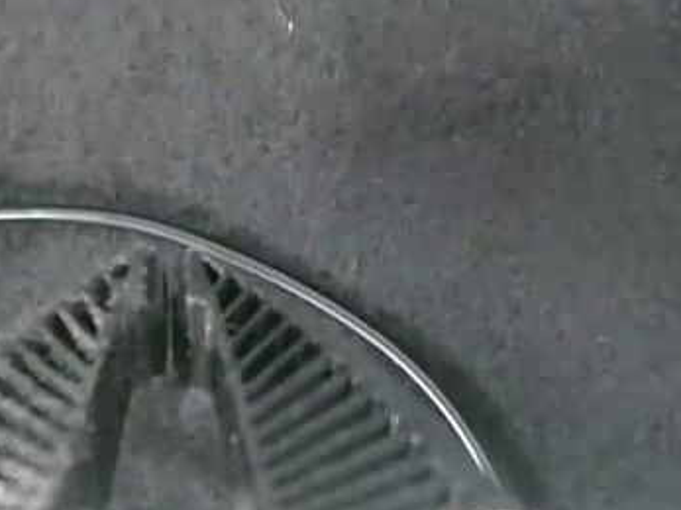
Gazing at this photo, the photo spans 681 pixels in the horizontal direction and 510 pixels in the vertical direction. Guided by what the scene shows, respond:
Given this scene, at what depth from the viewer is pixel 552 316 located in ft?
0.535

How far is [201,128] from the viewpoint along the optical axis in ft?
0.531

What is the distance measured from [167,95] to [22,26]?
0.103ft

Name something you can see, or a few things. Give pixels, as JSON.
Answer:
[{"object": "black cable", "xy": [364, 330]}]

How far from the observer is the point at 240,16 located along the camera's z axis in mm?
159

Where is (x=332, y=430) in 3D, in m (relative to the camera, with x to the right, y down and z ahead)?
(-0.001, 0.018, 0.097)

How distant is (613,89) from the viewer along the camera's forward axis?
0.158 meters

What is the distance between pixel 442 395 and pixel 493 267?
24mm

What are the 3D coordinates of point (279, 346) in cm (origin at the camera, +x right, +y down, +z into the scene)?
(-0.7, 1.1, 11.1)

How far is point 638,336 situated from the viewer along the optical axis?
0.535 ft

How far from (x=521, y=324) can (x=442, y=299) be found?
0.046 feet

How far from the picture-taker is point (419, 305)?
164mm

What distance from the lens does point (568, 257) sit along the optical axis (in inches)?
6.37

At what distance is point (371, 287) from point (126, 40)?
6.4cm

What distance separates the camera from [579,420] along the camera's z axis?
0.543ft
